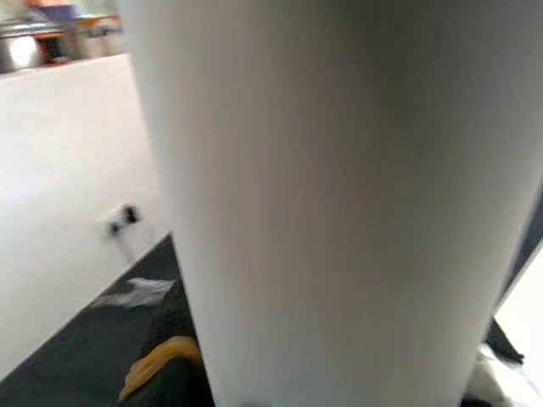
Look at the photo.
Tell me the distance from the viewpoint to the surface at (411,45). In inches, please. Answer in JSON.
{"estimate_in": 1.6}
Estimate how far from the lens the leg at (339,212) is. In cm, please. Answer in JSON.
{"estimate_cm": 4.9}
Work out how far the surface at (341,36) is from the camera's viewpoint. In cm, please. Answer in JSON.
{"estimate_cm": 3.9}
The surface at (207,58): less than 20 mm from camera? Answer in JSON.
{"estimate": false}
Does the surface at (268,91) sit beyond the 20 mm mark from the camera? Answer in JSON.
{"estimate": true}
